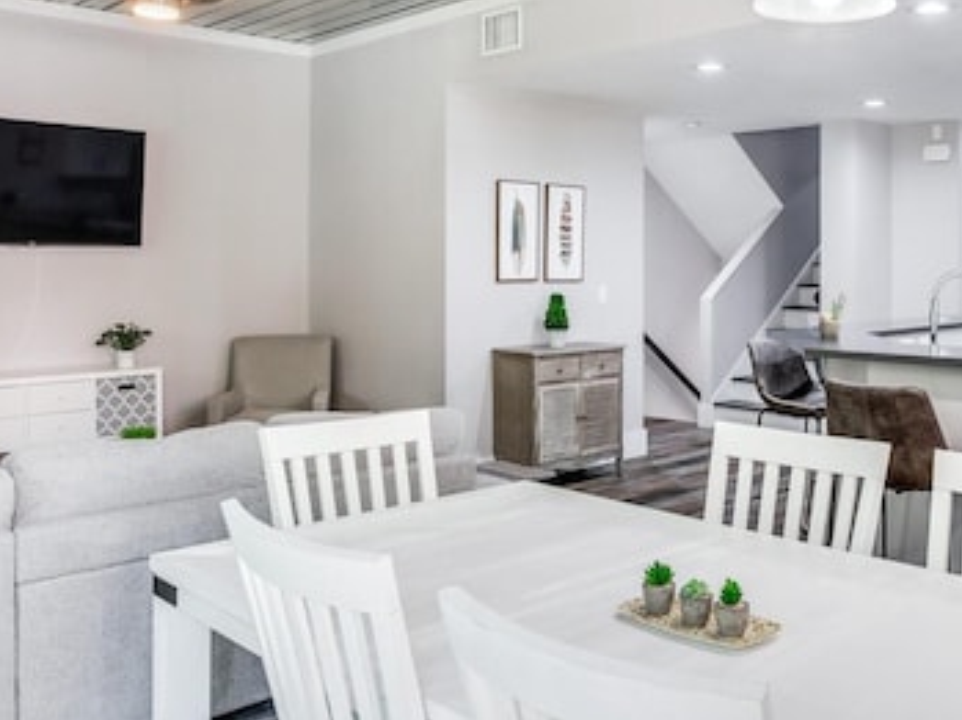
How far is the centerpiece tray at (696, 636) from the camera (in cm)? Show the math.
Edge pixels: (615, 615), (777, 636)
Actual size ≈ 26.8 cm
Size in the image = √((777 − 615)² + (636 − 615)²) = 163 px
Focal length ≈ 1030 px
Depth = focal length × actual size ÷ size in the image = 1030 × 26.8 ÷ 163 = 169.3 cm
